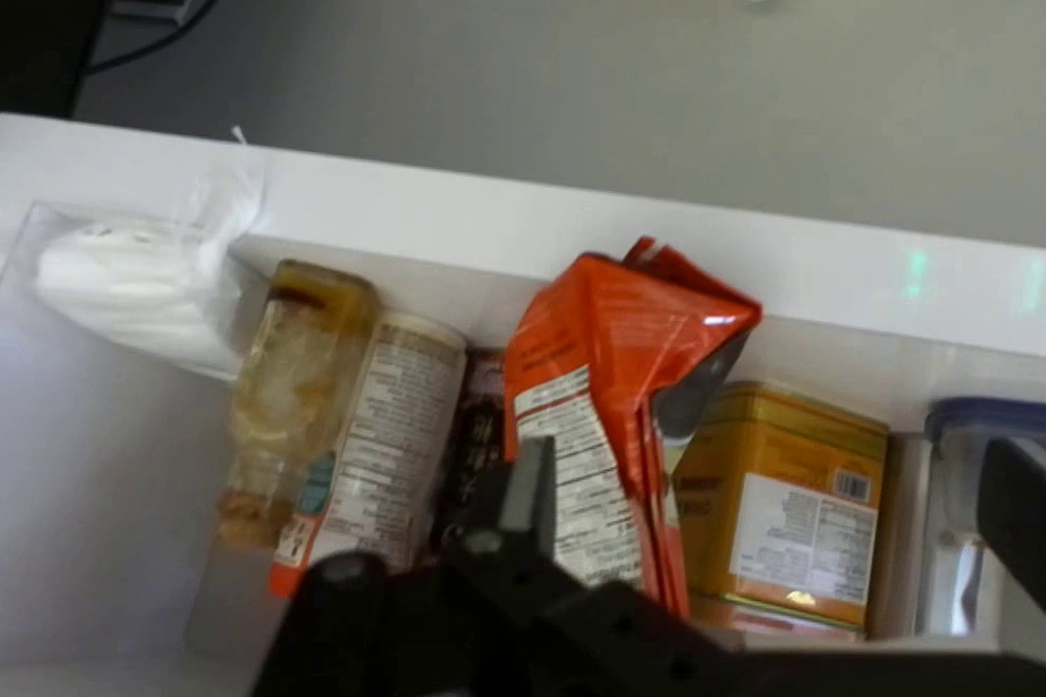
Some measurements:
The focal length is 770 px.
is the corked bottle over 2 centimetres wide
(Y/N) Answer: Y
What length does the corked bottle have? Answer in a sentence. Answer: That's around 11.9 centimetres.
